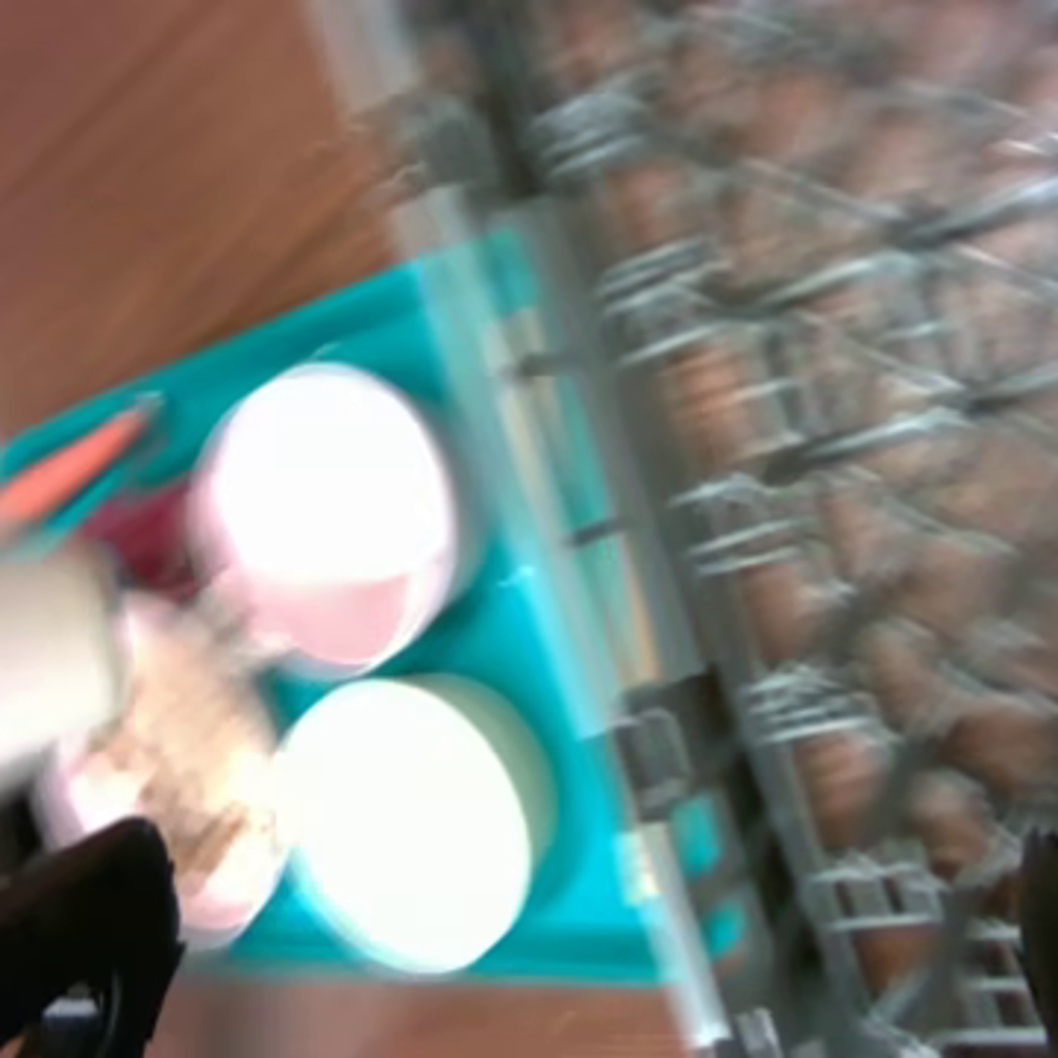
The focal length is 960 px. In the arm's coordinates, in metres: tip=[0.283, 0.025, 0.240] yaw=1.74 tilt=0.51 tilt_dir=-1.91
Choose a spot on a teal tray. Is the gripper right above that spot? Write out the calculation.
Teal tray: pixel (498, 642)
Spot straight below the gripper: (928, 509)
Offset right in the image ≈ -0.172 m
Offset up in the image ≈ -0.073 m
Image right, in the arm's axes = (cos(yaw), sin(yaw)) = (cos(1.74), sin(1.74)) = (-0.168, 0.986)
Image up, in the arm's axes = (-sin(yaw), cos(yaw)) = (-0.986, -0.168)
Move = offset right × image right + offset up × image up = -0.172 × (-0.168, 0.986) + (-0.073) × (-0.986, -0.168) = (0.101, -0.157) m
Goal = tip + move = (0.283, 0.025) + (0.101, -0.157) = (0.384, -0.132) m
Length of the move = √(0.101² + (-0.157)²) = 0.187 m
Lined up (within 0.02 m)? 0.187 ≥ 0.02, so no
